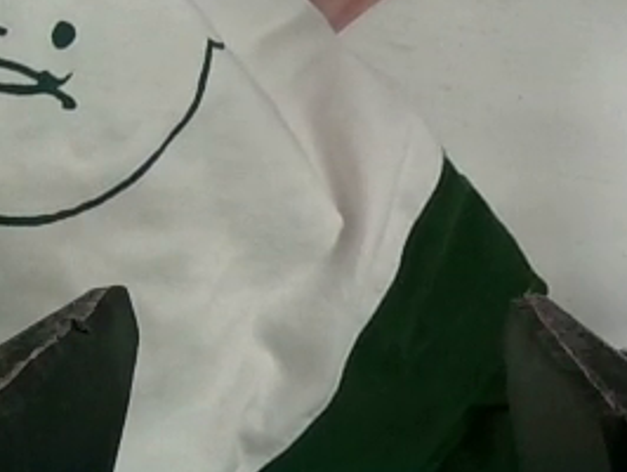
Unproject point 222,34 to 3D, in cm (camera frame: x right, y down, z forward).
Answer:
(-2.4, -5.4, 24.6)

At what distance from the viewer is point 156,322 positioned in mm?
222

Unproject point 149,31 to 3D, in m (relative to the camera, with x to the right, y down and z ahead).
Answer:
(-0.036, -0.045, 0.202)

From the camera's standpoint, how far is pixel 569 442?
0.105 meters

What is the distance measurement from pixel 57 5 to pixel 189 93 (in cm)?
3.8

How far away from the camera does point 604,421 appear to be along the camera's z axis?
0.090m

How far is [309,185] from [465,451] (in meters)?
0.107

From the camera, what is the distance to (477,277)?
29.0cm

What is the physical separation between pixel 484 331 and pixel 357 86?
86 millimetres

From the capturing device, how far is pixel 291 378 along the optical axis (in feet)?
0.857

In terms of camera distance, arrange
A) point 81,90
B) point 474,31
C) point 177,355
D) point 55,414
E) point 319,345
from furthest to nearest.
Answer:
point 474,31 > point 319,345 > point 177,355 > point 81,90 > point 55,414

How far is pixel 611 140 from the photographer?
392 mm

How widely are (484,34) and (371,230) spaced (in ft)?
0.416

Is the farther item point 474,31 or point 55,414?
point 474,31

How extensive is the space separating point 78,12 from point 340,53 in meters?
0.108

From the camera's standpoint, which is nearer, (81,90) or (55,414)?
(55,414)

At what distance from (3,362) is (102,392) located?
2.6cm

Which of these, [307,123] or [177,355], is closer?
[177,355]

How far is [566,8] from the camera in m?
0.379

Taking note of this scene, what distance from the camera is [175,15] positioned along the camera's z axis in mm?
207

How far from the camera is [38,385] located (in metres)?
0.109

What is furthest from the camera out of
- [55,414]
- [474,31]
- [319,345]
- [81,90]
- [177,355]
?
[474,31]

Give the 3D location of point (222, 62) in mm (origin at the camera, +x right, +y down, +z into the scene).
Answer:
(-21, -41, 220)
